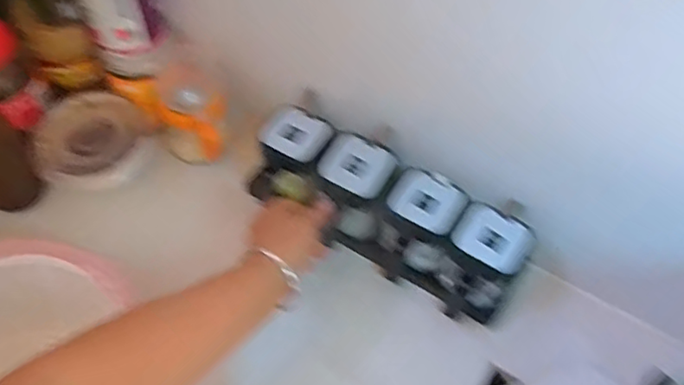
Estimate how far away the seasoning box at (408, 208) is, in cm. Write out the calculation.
Edge pixels: (258, 137), (516, 282)
Real span ≈ 33.0 cm
Span in pixels = √((516 - 258)² + (282 - 137)²) = 296 px
Focal length ≈ 600 px
Depth = focal length × real span / span in pixels = 600 × 33.0 / 296 = 66.9 cm
